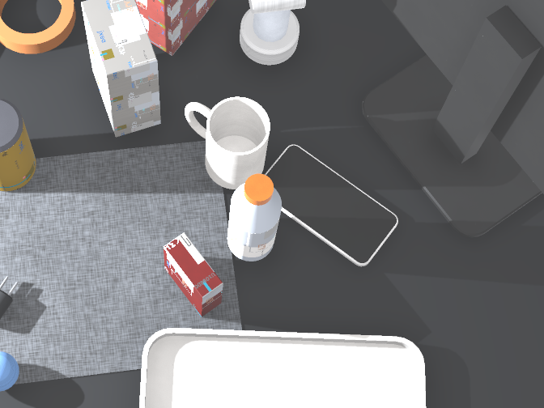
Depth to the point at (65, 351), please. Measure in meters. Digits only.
1.27
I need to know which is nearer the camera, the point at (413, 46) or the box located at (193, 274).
box located at (193, 274)
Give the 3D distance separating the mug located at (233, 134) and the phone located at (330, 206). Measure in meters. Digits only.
0.14
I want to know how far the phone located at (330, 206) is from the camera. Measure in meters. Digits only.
1.35
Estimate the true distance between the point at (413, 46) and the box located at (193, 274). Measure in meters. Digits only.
0.43
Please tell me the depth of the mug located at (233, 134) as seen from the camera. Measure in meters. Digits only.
1.37
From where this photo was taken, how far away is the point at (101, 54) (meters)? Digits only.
1.22
